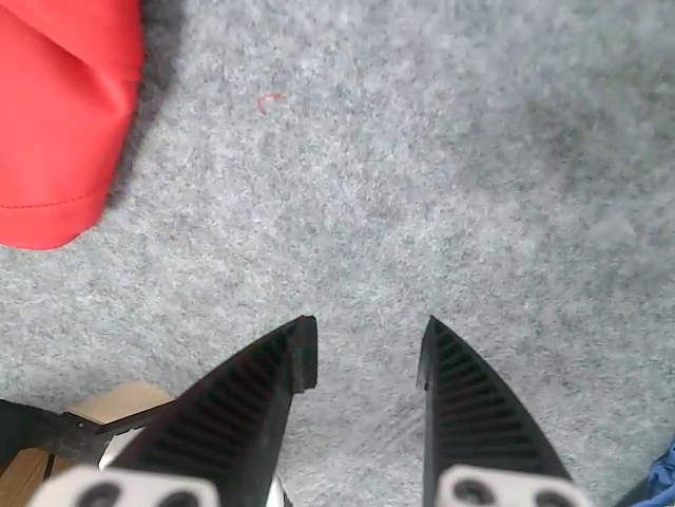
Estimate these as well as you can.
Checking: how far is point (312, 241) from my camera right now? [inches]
7.4 in.
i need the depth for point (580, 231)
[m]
0.178 m.
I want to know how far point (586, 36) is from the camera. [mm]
143 mm.
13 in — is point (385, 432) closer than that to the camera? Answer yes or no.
Yes.
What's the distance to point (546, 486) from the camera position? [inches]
2.9 in.
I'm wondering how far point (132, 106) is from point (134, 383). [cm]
15.1 cm.
